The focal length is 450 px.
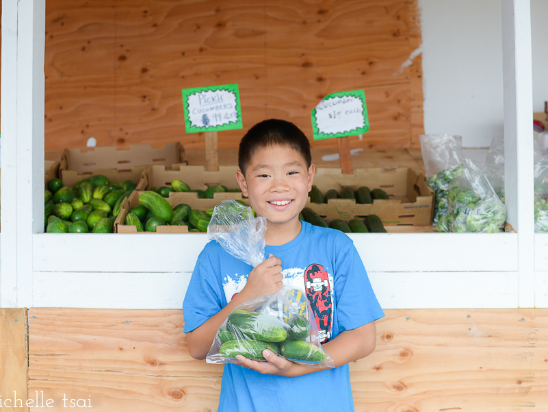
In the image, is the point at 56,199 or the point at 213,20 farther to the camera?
the point at 213,20

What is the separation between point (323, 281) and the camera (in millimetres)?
1333

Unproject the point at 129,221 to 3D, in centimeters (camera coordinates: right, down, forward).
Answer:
(-66, 7, 204)

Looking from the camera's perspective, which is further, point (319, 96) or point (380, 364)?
point (319, 96)

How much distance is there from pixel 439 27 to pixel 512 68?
6.42ft

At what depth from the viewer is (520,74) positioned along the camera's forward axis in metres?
1.70

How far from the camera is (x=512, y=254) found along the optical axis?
1.71 m

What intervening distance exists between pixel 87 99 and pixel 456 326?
326cm

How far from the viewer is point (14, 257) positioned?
1761 mm

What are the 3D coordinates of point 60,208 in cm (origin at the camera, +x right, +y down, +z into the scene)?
(-108, 1, 225)

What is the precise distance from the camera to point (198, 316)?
51.7 inches

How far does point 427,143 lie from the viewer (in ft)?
8.08

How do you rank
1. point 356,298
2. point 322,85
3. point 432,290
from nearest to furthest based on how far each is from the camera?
point 356,298 → point 432,290 → point 322,85

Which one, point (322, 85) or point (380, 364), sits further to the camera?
point (322, 85)

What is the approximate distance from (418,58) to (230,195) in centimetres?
210

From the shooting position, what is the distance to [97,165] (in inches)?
122

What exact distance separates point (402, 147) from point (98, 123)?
8.14 feet

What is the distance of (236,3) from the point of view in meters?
3.58

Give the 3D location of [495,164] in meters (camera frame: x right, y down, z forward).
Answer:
(1.08, -0.20, 2.18)

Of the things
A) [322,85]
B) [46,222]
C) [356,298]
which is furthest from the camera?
[322,85]

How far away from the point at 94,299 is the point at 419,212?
162 cm

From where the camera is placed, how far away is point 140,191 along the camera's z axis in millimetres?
2364

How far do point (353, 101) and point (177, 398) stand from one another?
5.31ft
